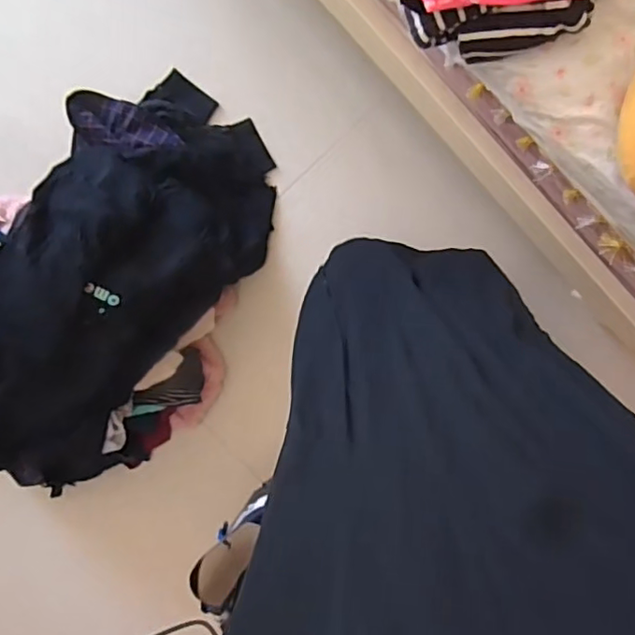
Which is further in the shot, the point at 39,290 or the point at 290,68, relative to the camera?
the point at 290,68

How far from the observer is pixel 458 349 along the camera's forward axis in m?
0.633

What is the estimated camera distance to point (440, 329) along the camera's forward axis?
0.692 m

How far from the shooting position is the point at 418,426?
1.732 ft

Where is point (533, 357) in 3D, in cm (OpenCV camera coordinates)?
(25.2, 4.6, 63.6)

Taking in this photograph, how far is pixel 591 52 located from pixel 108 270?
791 millimetres

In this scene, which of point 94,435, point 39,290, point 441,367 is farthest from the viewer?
point 94,435

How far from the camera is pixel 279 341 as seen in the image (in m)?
1.216

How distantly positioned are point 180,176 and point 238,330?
32.7cm

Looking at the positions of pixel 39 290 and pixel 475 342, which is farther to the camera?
pixel 39 290

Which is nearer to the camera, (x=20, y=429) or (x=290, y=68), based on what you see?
(x=20, y=429)

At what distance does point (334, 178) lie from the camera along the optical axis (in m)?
1.171

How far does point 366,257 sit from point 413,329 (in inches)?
10.51

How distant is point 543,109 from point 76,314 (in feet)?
2.569

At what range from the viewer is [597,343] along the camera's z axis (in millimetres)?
1136

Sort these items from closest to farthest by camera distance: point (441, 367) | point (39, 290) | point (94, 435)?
point (441, 367) → point (39, 290) → point (94, 435)

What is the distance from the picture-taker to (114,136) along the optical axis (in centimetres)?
115.1

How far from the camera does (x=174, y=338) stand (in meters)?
1.078

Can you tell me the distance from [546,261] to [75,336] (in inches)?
34.90

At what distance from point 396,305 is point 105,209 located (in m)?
0.528

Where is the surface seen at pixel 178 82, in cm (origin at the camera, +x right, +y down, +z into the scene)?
(-27.3, -47.3, 116.5)

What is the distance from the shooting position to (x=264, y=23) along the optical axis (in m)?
1.167

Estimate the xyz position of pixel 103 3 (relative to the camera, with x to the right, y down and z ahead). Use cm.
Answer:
(-41.8, -62.7, 116.5)
